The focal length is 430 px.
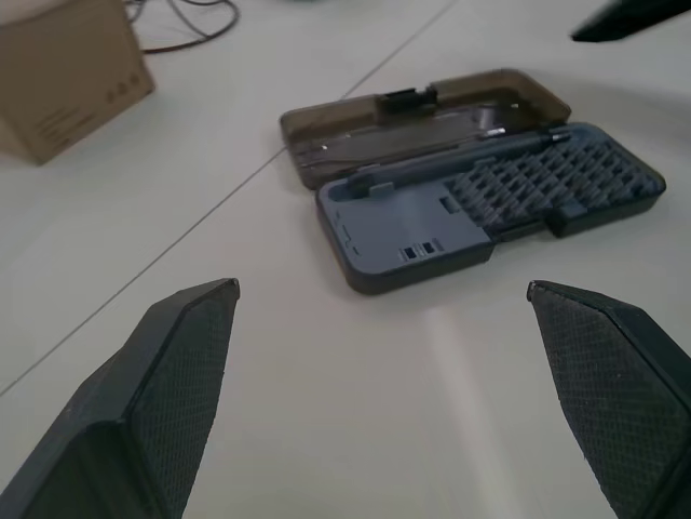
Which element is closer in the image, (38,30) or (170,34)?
(38,30)

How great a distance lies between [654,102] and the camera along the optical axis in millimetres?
335

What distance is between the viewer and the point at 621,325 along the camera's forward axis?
0.234ft

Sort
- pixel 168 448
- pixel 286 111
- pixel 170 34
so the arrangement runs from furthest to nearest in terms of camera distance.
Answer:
pixel 170 34 → pixel 286 111 → pixel 168 448

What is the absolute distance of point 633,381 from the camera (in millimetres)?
67

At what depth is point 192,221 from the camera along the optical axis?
262 mm

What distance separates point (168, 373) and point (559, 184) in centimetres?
24.3

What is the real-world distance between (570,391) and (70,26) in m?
0.369

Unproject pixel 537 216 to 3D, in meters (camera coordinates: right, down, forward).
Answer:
(0.107, -0.024, 0.238)

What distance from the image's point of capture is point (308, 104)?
347 mm

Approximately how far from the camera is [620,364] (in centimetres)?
7.0

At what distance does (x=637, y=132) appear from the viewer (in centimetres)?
31.0

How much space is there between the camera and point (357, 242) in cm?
22.5

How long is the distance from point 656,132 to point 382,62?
229 mm

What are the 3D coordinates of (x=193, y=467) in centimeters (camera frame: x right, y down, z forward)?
(-2.6, 3.6, 7.3)

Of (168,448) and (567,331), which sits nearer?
(168,448)

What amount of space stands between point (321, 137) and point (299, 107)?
0.180 feet

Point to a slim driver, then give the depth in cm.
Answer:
[455,161], 25.7 cm
